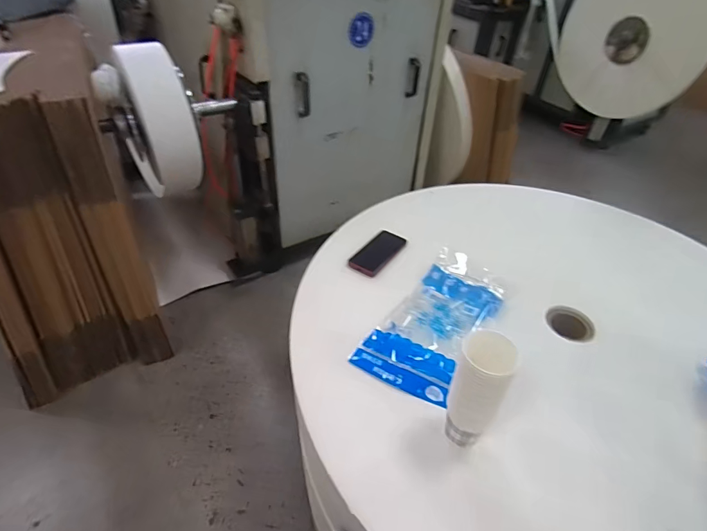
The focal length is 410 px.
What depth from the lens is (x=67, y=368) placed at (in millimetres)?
1283

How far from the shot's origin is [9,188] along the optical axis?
3.020 ft

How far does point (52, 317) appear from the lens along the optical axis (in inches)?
45.93

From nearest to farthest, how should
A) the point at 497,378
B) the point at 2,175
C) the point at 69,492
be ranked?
the point at 497,378 < the point at 2,175 < the point at 69,492

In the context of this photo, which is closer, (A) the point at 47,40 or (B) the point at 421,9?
(A) the point at 47,40

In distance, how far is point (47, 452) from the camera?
1.206m

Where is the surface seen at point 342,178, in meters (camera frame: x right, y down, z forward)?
(-0.042, -0.344, 1.635)

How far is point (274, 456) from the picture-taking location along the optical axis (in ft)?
3.872

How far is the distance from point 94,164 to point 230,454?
0.844m

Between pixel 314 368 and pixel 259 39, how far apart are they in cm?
89.9

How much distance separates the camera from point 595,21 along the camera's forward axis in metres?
2.255

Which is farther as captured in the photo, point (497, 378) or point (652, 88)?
point (652, 88)

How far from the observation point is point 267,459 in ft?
3.854

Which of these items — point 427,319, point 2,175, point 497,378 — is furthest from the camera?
point 2,175

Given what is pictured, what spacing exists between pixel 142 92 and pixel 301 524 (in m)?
1.167

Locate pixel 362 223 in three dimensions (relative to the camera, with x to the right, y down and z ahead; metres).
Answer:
(0.024, -0.108, 1.056)

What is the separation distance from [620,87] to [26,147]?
267.7cm

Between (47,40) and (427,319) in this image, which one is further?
(47,40)

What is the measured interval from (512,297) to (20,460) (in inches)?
56.26

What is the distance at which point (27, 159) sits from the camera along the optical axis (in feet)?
2.975

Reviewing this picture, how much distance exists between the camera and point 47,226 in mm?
1004

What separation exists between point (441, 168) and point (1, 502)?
1880mm

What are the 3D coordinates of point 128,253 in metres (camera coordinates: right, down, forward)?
(-0.611, -0.032, 1.137)
